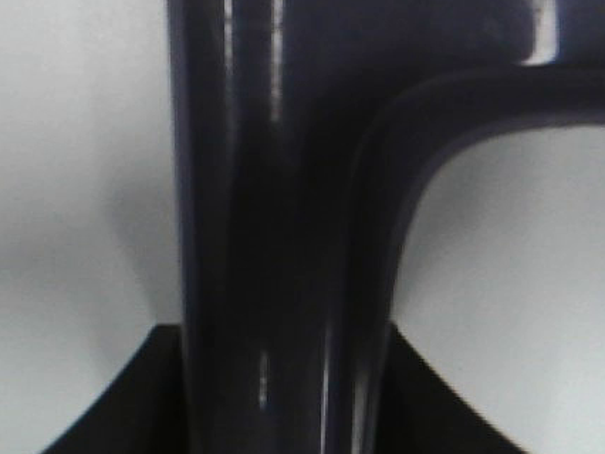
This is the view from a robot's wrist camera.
Operator: Tell me the distance from the camera to pixel [551, 85].
Options: 5.1 cm | 11.0 cm
Robot: 11.0 cm
Operator: Please verify whether the lens is less than 6 cm from pixel [117, 88].
Options: No | Yes
Robot: No
Operator: How far does the camera sit from pixel [517, 97]?
Options: 11.0 cm | 7.3 cm | 16.7 cm | 4.8 cm
Robot: 11.0 cm
Operator: When you look at this photo, can you tell me which of the two, pixel [445, 375] or pixel [344, 176], is positioned farther away from the camera that took it?
Options: pixel [344, 176] | pixel [445, 375]
Robot: pixel [445, 375]
Operator: Compute the depth of pixel [44, 274] in camera coordinates.
Options: 21.1 cm | 12.2 cm | 7.1 cm
Robot: 12.2 cm
Operator: How far away from the viewer does pixel [503, 392] sit?
Options: 14.2 cm | 20.5 cm | 29.6 cm
Robot: 14.2 cm
